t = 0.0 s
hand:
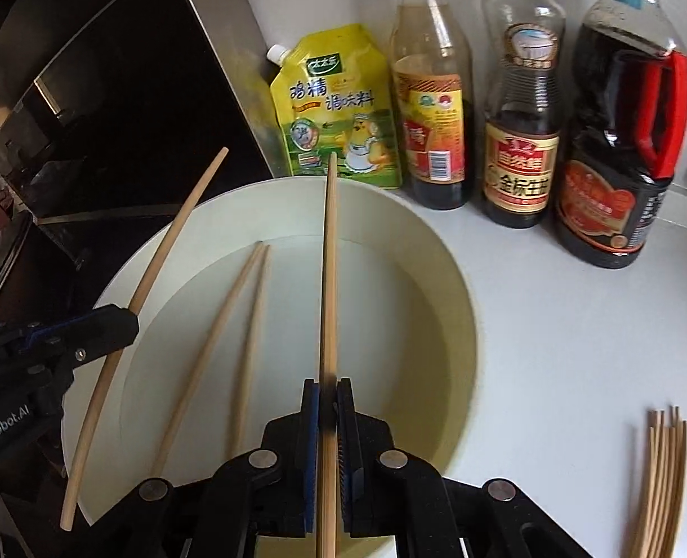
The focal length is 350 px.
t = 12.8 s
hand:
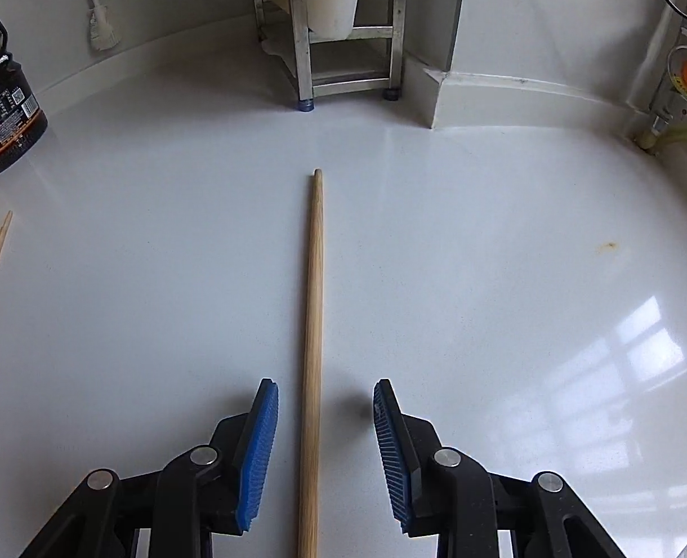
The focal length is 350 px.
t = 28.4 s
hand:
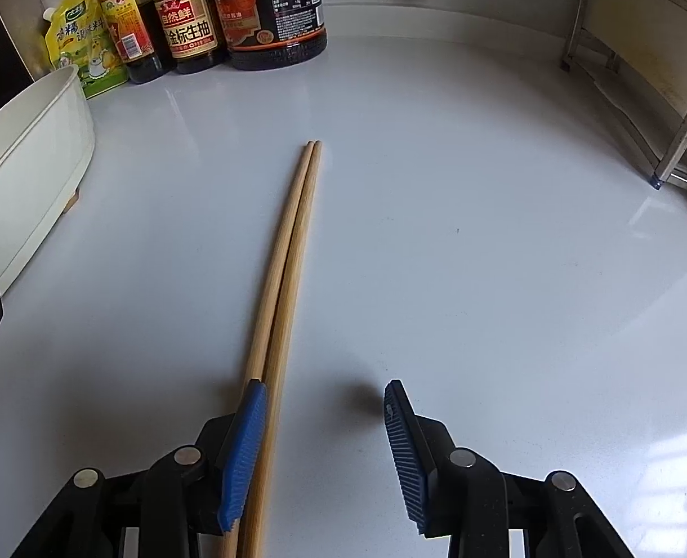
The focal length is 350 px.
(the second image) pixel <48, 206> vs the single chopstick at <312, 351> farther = Pixel <48, 206>
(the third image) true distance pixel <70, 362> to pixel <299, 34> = 311 millimetres
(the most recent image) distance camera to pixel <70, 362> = 136 millimetres
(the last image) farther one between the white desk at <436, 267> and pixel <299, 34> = Pixel <299, 34>
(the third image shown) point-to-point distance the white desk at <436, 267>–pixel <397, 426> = 82 millimetres
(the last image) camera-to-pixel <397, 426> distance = 97 millimetres
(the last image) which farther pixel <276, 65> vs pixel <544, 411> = Pixel <276, 65>
